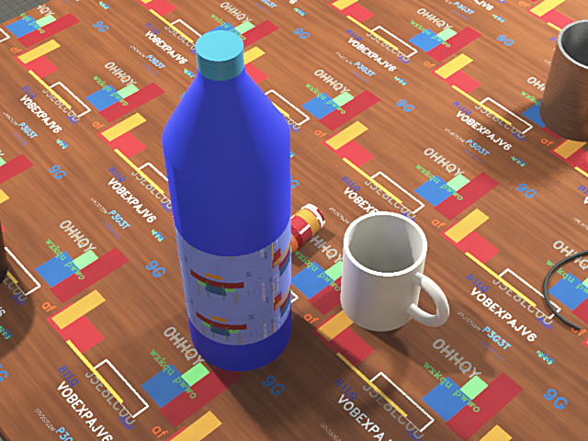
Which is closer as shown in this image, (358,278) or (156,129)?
(358,278)

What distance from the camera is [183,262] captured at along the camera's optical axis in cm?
72.4

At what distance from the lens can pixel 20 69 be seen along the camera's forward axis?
105.6cm

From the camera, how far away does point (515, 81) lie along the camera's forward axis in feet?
3.42

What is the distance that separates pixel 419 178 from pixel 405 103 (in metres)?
0.11

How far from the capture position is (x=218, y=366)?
0.80 metres

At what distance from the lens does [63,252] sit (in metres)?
0.89

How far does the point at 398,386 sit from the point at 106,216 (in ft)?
1.07

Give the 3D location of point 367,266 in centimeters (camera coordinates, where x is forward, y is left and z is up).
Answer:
(86.4, -6.7, -4.2)

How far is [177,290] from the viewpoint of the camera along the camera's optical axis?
2.812 ft

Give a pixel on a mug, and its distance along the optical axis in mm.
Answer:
(387, 291), 785 mm

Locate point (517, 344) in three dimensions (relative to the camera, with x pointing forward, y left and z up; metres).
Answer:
(0.820, -0.192, -0.106)

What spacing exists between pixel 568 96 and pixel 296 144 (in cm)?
27.5

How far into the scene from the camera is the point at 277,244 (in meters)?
0.70

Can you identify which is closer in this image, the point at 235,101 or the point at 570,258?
the point at 235,101

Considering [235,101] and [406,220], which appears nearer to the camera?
[235,101]

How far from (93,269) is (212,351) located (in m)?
0.16

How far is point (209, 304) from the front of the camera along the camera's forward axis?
737 mm
